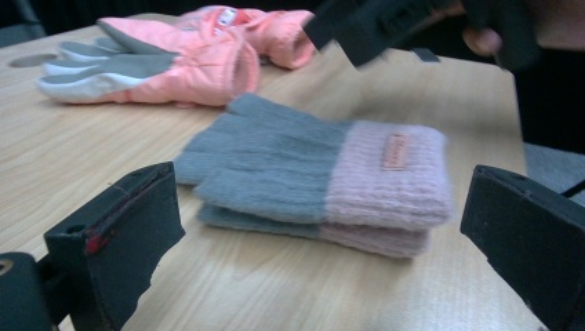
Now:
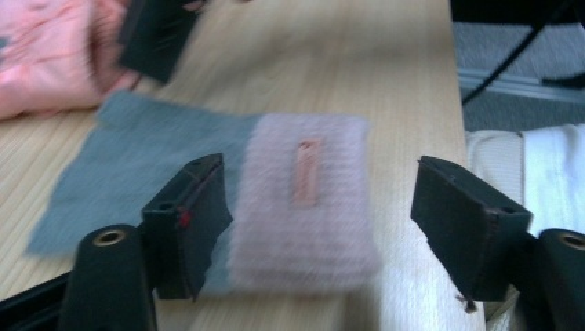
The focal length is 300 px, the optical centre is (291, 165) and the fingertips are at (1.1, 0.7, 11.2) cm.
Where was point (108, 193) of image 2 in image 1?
[231, 148]
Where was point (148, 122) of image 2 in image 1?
[267, 114]
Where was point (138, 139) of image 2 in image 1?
[258, 123]
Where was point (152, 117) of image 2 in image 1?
[270, 112]
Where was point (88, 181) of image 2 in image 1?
[216, 141]
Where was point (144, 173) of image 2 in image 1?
[261, 139]
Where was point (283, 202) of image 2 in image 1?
[375, 167]
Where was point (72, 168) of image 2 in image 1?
[203, 133]
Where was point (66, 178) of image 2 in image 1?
[198, 138]
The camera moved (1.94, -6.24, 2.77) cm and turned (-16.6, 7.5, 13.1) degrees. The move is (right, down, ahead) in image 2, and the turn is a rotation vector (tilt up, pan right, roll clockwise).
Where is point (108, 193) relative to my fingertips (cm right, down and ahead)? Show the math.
Match in image 1: (231, 148)
Lens distortion: small
Without the rotation = (231, 148) rotated by (16.6, -7.5, -13.1) degrees = (171, 76)
Shift in y = 76 - 193 = -117 px
Pixels from centre = 76 - 165 = -89 px
Depth = (focal length * move down - pixels from centre * move ahead) / shift = (300 * (-6.24) - (-89) * 2.77) / (-117) = (-1872 - (-246.53)) / (-117) = -1625.47 / (-117) = 13.9 cm
Right of the camera = (x - centre x) * depth / focal length = (108 - 291) * 13.9 / 300 = -8.5 cm
Down from the camera = (y - centre y) * depth / focal length = (193 - 165) * 13.9 / 300 = 1.3 cm
From the fingertips = (right, down, depth) - fingertips = (-8.5, 1.3, 13.9) - (1.1, 0.7, 11.2) = (-9.6, 0.6, 2.7) cm
Is that point where the fingertips would close? no
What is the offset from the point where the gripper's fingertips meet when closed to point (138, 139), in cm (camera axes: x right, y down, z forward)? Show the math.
Match in image 1: (258, 123)
Lens distortion: small
Without the rotation = (258, 123) rotated by (16.6, -7.5, -13.1) degrees = (192, 41)
Shift in y = 41 - 139 = -98 px
Pixels from centre = 41 - 165 = -124 px
Depth = (focal length * move down - pixels from centre * move ahead) / shift = (300 * (-6.24) - (-124) * 2.77) / (-98) = (-1872 - (-343.48)) / (-98) = -1528.52 / (-98) = 15.6 cm
Right of the camera = (x - centre x) * depth / focal length = (138 - 291) * 15.6 / 300 = -8.0 cm
Down from the camera = (y - centre y) * depth / focal length = (139 - 165) * 15.6 / 300 = -1.4 cm
From the fingertips = (right, down, depth) - fingertips = (-8.0, -1.4, 15.6) - (1.1, 0.7, 11.2) = (-9.1, -2.1, 4.4) cm
Is that point where the fingertips would close? no
